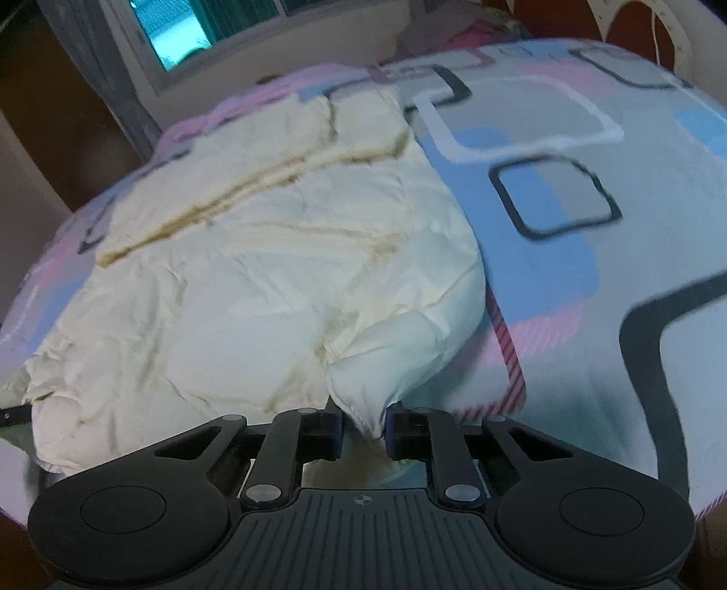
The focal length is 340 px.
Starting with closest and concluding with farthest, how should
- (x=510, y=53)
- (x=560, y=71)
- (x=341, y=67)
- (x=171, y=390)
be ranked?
(x=171, y=390), (x=560, y=71), (x=510, y=53), (x=341, y=67)

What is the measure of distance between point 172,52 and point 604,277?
232.6 cm

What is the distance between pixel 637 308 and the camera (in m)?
0.180

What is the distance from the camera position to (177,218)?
0.362 metres

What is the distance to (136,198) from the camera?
1.555 ft

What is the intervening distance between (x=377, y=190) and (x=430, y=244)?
0.304ft

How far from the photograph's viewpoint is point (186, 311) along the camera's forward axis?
0.763 ft

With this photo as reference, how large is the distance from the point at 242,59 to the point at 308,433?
2.161 m

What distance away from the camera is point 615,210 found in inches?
9.09

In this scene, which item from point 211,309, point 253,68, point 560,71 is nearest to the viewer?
point 211,309

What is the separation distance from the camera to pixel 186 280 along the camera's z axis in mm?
267

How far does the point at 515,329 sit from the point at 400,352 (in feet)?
0.366

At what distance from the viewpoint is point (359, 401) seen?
119mm

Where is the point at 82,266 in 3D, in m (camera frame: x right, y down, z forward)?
(-0.549, -0.090, 0.483)

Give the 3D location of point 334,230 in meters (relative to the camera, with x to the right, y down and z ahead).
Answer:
(-0.023, -0.062, 0.249)

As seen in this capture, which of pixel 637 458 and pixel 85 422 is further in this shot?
pixel 85 422

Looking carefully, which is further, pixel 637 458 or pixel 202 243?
pixel 202 243

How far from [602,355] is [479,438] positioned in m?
0.147

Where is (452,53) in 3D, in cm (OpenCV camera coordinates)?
(19.7, -58.2, 57.8)

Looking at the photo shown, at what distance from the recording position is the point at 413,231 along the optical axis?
22.7 centimetres

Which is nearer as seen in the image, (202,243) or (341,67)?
(202,243)

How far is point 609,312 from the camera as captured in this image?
0.186 meters

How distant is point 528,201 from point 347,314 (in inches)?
7.66
